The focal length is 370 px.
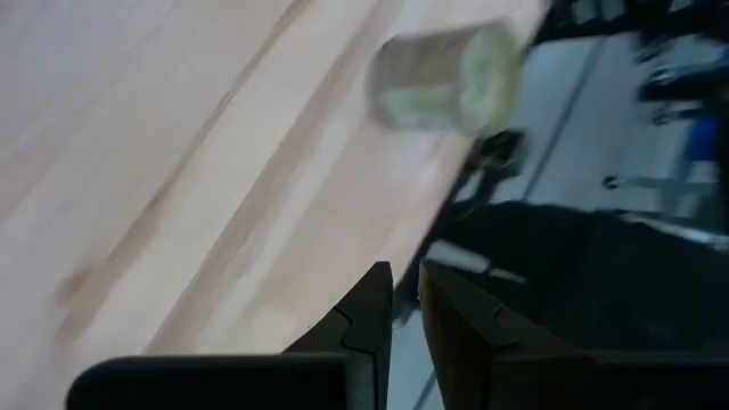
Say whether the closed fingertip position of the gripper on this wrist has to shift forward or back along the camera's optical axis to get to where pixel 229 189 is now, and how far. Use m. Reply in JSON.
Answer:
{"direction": "forward", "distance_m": 0.126}

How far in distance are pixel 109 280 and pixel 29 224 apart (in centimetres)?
4.7

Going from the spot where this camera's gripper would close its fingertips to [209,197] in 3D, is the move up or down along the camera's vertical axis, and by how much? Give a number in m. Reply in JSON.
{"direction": "up", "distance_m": 0.026}

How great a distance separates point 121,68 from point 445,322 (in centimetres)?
20.1

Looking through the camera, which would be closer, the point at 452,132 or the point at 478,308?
the point at 478,308

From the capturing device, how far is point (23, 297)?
0.182 metres

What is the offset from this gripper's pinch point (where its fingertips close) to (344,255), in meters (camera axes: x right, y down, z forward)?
(-0.029, 0.020, 0.200)

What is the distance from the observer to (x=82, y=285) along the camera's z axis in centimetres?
19.6

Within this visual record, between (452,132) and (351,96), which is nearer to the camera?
(351,96)

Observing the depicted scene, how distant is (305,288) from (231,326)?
0.061 meters

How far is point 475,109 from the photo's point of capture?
0.242 m

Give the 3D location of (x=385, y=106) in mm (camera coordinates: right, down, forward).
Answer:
(15, -84, 301)

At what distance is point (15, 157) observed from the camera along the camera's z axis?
0.168 m

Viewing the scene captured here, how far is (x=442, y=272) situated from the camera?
95 mm

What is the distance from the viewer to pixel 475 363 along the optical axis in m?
0.064

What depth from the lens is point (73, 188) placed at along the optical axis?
184 millimetres

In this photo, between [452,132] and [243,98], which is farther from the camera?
[452,132]

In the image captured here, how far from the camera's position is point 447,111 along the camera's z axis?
0.842ft

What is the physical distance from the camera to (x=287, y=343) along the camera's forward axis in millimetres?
293

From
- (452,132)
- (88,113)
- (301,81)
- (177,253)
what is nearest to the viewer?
(88,113)

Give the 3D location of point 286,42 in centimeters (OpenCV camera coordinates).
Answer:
(-5.2, -10.7, 23.6)

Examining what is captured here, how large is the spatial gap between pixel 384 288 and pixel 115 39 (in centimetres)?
19.1

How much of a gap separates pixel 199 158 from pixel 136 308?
96 mm

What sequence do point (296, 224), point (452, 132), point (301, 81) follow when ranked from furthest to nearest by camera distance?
1. point (452, 132)
2. point (296, 224)
3. point (301, 81)

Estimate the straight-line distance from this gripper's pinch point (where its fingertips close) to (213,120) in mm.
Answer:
166

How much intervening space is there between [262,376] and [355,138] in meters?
0.264

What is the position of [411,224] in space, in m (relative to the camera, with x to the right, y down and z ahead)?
(0.043, 0.015, 0.356)
